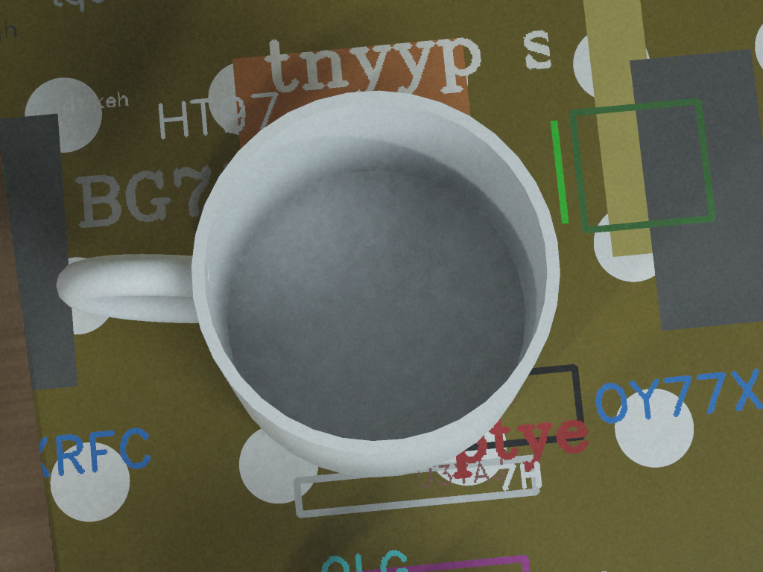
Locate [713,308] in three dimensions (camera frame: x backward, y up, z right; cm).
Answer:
(-56.1, -0.6, 9.0)

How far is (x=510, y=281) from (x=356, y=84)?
0.229ft

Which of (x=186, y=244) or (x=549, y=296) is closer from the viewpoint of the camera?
(x=549, y=296)

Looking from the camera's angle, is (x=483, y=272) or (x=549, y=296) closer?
(x=549, y=296)

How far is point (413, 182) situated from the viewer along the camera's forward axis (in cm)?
56.2

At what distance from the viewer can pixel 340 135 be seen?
0.517 meters

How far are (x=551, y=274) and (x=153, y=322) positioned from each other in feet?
0.420

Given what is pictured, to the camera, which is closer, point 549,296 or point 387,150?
point 549,296

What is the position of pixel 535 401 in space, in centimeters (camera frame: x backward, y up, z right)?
(-55.6, -3.1, 4.2)

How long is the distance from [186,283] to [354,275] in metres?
0.076

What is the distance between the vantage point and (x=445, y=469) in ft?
1.816

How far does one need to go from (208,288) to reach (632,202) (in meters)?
0.135

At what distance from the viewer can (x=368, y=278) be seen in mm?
558

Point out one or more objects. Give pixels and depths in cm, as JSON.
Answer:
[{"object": "mug", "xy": [358, 281], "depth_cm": 55.8}]

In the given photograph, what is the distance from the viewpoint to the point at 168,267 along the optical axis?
0.492 m

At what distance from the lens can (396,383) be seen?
21.78 inches

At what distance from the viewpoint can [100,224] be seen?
0.564m

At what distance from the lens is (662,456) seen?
1.818 feet
